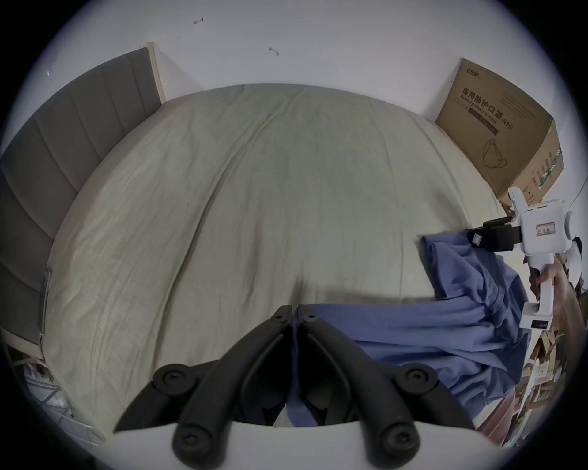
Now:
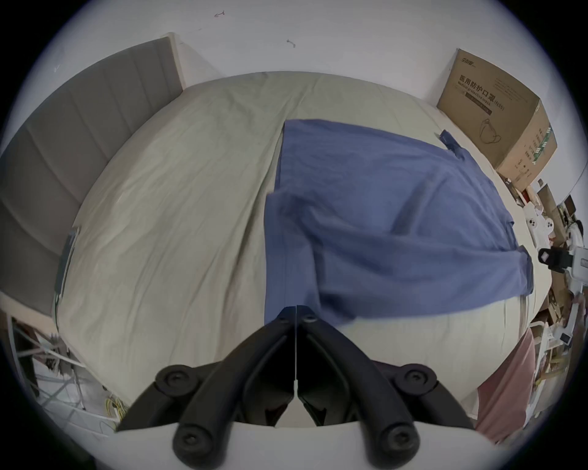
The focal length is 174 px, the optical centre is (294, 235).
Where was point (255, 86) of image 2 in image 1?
[223, 103]
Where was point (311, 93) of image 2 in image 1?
[282, 112]
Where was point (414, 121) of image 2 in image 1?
[409, 145]
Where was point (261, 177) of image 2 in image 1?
[178, 261]
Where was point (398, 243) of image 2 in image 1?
hidden
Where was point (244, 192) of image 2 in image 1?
[159, 282]
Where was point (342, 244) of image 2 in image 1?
hidden
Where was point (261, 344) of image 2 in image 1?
on the gripper
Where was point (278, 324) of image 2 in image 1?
on the gripper
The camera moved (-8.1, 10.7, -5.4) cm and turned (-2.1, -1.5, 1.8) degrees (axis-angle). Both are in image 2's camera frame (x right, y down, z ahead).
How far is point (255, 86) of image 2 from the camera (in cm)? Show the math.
In image 1: (223, 103)
Lens distortion: too large to triangulate
Depth ≈ 44.5 cm
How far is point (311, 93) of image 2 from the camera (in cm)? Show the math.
In image 1: (282, 112)
Lens distortion: too large to triangulate
Depth ≈ 40.5 cm
